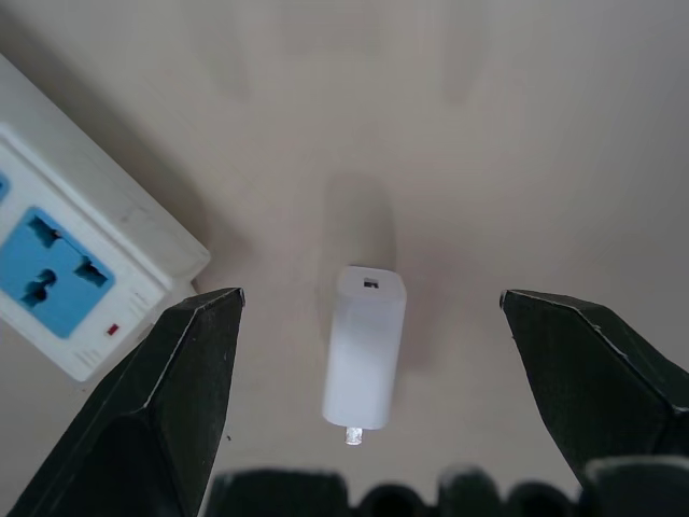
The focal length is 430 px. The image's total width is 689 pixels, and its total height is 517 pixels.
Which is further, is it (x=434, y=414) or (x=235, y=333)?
(x=434, y=414)

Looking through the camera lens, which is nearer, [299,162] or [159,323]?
[159,323]

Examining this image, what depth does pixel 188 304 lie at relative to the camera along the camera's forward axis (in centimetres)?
8.2

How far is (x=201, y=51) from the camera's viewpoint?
15.2 centimetres

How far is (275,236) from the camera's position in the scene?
16.9 centimetres

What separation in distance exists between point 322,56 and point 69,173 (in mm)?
95

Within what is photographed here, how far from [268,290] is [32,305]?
0.271 ft

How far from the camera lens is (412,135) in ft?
0.517

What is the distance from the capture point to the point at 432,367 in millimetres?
171

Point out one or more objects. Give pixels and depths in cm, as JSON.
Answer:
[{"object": "charger", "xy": [366, 345], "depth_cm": 14.1}, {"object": "strip", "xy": [75, 290], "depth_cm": 14.3}]

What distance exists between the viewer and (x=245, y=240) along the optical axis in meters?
0.170

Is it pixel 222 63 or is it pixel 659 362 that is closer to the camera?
pixel 659 362

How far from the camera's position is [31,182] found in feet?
0.443

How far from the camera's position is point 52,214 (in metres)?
0.137

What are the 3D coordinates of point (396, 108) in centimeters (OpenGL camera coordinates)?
(2.2, 5.5, -15.5)

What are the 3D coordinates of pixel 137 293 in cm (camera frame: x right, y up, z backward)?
(-6.7, -1.2, -14.1)

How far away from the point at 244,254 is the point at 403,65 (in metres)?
0.093

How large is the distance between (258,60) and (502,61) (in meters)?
0.087
